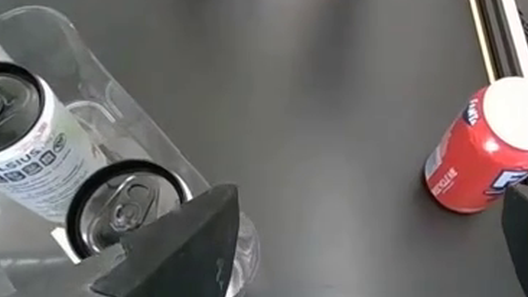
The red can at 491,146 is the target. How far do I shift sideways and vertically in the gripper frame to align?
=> 9.7 cm to the right / 6.3 cm down
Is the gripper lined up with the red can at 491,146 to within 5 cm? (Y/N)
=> N
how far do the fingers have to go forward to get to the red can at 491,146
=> 18.3 cm
